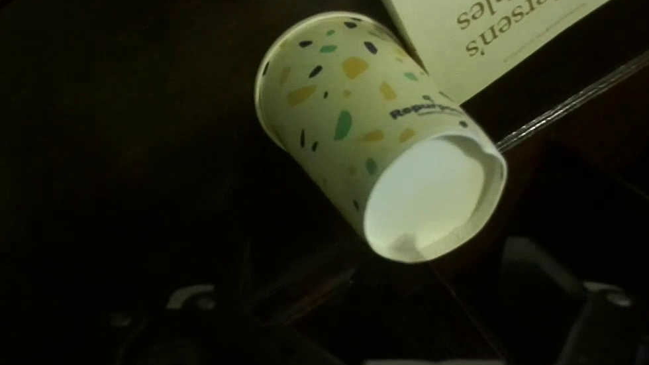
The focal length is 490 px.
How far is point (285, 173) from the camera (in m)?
0.294
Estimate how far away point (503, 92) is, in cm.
30.7
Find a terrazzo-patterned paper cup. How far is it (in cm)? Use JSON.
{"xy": [405, 163], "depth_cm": 17.4}
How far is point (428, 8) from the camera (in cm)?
23.9
